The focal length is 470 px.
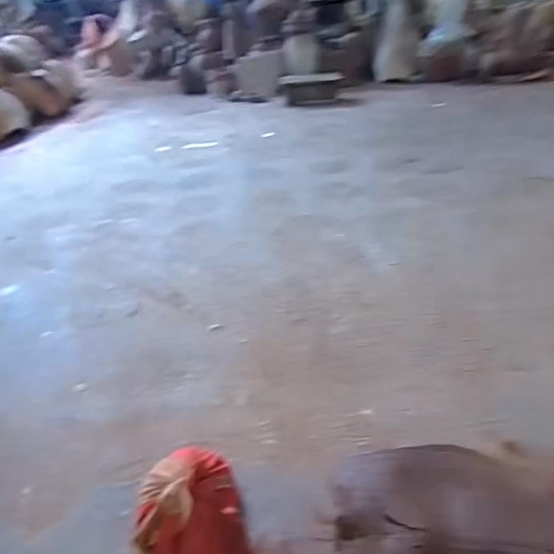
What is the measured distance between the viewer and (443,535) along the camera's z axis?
1.981ft

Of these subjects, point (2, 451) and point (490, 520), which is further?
point (2, 451)

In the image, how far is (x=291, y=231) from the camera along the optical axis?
5.080 feet

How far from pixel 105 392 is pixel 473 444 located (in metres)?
0.73

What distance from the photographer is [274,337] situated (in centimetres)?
110.0

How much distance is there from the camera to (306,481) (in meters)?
0.77

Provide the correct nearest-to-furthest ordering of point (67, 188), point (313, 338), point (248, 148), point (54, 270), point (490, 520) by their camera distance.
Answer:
point (490, 520) < point (313, 338) < point (54, 270) < point (67, 188) < point (248, 148)

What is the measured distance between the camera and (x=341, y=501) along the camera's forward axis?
66.5 centimetres

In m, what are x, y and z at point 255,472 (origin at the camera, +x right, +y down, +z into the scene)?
(-0.039, 0.348, 0.795)

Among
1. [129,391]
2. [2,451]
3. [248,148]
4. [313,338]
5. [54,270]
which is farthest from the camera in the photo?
[248,148]

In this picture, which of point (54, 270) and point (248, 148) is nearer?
point (54, 270)

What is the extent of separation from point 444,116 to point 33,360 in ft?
7.20

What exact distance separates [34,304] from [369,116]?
6.246 ft

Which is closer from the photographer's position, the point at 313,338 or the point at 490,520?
the point at 490,520

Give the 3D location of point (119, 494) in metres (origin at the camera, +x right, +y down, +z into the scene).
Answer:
(-0.282, 0.388, 0.789)

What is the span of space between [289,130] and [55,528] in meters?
2.13

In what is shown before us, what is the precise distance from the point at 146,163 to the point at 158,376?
1428 millimetres

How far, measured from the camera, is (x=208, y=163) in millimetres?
2131

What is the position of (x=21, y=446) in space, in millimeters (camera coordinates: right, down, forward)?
(-479, 318, 834)

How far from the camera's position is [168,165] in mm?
2157

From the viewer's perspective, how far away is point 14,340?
1087mm

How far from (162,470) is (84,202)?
4.443 feet

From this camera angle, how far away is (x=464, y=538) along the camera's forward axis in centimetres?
59.3
